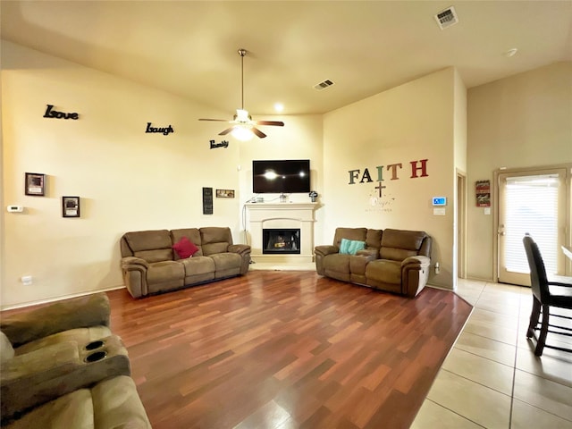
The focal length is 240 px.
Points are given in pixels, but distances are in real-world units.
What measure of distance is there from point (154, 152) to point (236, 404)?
4.56 meters

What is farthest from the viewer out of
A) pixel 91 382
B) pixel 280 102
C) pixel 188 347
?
pixel 280 102

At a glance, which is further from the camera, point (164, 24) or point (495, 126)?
point (495, 126)

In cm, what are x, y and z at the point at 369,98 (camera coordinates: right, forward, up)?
(178, 503, 246)

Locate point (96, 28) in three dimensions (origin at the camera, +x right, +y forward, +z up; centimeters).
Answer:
(-247, 309, 244)

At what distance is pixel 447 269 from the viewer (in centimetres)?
404

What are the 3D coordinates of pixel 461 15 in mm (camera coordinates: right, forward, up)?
(2131, 2865, 2413)

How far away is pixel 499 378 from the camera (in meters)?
1.90

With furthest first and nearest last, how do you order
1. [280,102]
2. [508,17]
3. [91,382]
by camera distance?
[280,102] → [508,17] → [91,382]

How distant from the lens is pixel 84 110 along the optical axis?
3.93 meters

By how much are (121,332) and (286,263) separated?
3721mm

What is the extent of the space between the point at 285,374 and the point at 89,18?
457 cm

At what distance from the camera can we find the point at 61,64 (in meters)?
3.72

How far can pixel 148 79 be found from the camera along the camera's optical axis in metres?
4.32

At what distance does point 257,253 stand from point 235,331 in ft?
10.9

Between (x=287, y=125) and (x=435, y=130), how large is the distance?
3291 mm

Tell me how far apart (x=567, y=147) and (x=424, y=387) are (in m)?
4.62

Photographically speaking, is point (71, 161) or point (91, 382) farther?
point (71, 161)

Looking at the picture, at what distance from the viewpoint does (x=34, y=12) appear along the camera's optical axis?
2836mm

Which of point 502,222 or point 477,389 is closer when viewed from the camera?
point 477,389

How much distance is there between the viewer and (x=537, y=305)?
240cm

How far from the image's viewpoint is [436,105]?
411 cm

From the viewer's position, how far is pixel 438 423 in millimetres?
1506
